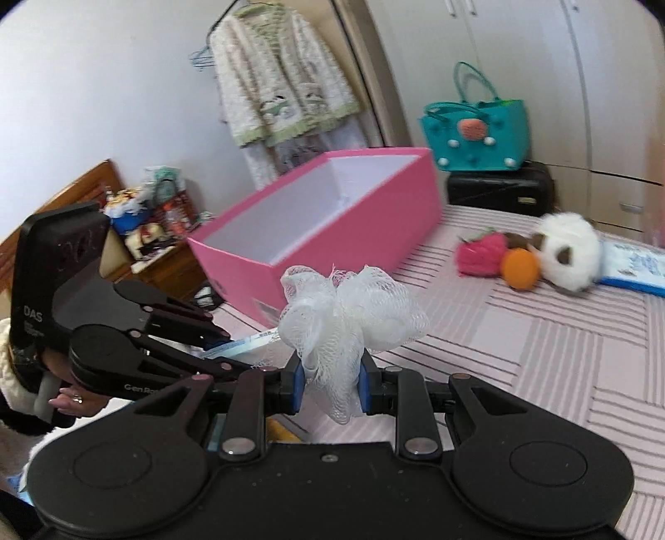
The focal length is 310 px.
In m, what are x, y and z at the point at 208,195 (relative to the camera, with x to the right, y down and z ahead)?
(-0.691, -0.526, 1.631)

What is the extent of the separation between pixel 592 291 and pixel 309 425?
314 mm

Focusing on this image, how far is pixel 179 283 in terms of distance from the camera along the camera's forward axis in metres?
1.327

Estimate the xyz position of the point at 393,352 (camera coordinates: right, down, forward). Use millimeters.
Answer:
(59, 60, 279)

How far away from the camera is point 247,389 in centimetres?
8.3

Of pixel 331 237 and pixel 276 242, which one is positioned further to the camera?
pixel 276 242

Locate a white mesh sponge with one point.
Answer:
(345, 320)

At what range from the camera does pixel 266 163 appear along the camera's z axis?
3.958 ft

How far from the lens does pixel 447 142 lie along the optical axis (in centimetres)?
85.0

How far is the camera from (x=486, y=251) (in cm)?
29.6

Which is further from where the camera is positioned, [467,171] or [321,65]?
[321,65]

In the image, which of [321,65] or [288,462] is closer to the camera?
[288,462]

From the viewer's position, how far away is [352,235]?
0.994 feet

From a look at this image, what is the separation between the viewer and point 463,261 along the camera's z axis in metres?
0.318

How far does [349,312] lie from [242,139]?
116.5 centimetres

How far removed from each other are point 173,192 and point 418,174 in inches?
56.95

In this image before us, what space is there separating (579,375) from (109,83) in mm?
2005

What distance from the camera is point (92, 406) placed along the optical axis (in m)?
0.169
